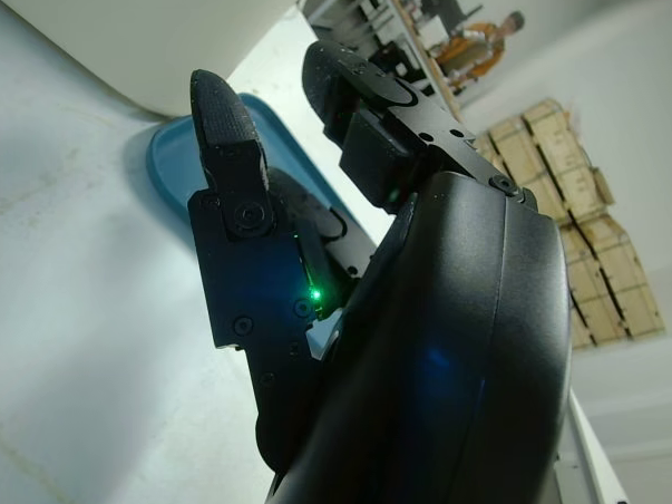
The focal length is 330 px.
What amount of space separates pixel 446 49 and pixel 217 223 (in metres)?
4.316

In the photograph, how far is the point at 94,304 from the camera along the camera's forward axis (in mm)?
149

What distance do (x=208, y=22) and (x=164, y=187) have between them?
0.294ft

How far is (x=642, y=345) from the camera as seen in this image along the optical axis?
326.9cm

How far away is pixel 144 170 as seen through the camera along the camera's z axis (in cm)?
19.4

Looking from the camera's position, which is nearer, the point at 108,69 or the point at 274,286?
the point at 274,286

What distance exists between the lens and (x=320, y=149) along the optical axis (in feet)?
1.295

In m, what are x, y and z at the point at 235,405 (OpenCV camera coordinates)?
(-0.055, 0.084, 0.184)

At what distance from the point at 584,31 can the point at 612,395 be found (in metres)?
3.628

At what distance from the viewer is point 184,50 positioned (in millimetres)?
177

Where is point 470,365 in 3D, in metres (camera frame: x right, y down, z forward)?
(0.022, 0.018, 0.055)

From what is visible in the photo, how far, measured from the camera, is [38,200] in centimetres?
14.6

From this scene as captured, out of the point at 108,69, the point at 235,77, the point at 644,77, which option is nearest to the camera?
the point at 108,69

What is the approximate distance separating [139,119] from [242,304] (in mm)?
182

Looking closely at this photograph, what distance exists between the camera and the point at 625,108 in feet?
10.360

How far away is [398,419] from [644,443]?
461.6 cm

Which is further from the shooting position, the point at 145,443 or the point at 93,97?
the point at 93,97

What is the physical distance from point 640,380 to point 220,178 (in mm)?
4527

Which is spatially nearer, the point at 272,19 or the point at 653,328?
the point at 272,19

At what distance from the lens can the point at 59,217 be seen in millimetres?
150

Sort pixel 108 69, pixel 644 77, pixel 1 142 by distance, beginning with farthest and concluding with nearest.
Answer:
pixel 644 77
pixel 108 69
pixel 1 142

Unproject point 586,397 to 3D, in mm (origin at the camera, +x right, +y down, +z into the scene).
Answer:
(2626, 1523, 3517)

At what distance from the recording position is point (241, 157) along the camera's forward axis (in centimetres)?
8.3
